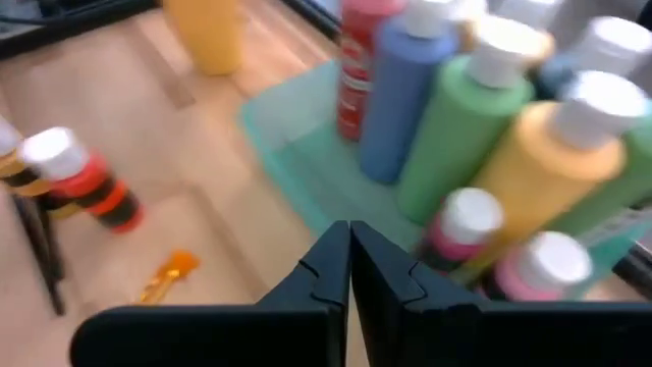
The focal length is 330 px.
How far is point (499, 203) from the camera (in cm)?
18.3
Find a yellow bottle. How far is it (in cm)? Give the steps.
Pixel: (202, 18)
Opposite edges: (180, 38), (239, 34)
Apparent size = sqrt((239 - 180)^2 + (38 - 34)^2) = 59 px
Physical size: about 6.0 cm
Depth = focal length * physical size / apparent size = 330 * 6.0 / 59 = 33.6 cm
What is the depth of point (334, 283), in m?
0.064
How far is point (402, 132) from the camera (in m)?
0.238
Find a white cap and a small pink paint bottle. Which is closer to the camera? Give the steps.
White cap: pixel (51, 151), depth: about 20.0 cm
Small pink paint bottle: pixel (467, 220), depth: about 17.4 cm
Compare the depths: 17.4 < 20.0
Closer to the camera: small pink paint bottle
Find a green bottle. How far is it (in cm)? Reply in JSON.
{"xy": [483, 92], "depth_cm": 16.7}
